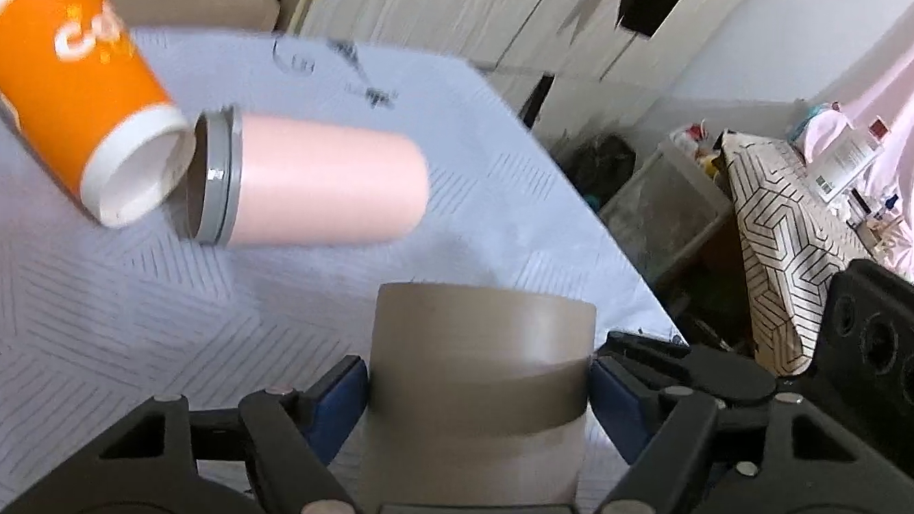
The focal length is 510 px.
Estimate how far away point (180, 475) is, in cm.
6.1
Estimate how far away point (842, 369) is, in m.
0.15
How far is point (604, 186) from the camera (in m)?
1.31
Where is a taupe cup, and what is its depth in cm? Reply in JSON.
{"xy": [477, 393], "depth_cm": 11.9}
